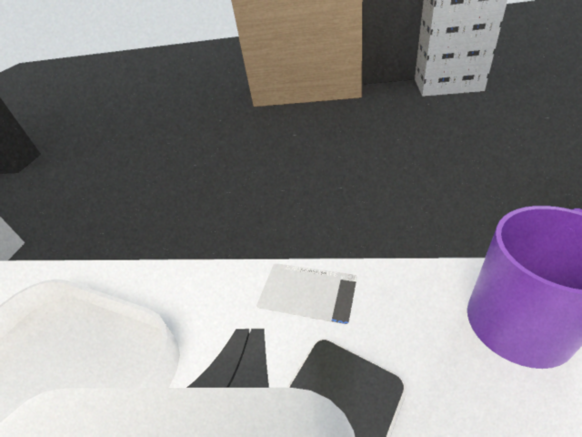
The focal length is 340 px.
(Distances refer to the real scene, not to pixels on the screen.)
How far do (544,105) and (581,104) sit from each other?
18.4 cm

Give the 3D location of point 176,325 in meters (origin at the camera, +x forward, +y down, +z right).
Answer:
(0.308, 0.098, -0.105)

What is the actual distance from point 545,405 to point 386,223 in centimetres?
121.9

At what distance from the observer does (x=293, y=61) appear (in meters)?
2.259

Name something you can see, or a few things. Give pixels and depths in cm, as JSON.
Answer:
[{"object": "card", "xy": [309, 293], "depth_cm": 31.4}, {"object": "mug", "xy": [525, 299], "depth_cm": 20.7}]

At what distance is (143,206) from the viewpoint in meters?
1.744

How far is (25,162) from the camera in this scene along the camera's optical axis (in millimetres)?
2263

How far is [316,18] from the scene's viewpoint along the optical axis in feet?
6.807

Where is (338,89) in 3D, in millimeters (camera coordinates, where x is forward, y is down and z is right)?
(2353, -903, 335)

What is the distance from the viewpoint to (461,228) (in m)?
1.338

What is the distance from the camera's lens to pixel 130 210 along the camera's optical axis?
1.728m

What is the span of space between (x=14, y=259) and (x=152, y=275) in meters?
1.661

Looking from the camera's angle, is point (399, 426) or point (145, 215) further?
point (145, 215)

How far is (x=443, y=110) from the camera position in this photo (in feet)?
6.827

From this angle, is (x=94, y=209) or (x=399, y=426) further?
(x=94, y=209)

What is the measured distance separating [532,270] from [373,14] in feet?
8.002

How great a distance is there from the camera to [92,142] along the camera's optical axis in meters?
2.417

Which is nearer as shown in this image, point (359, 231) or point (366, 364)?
point (366, 364)
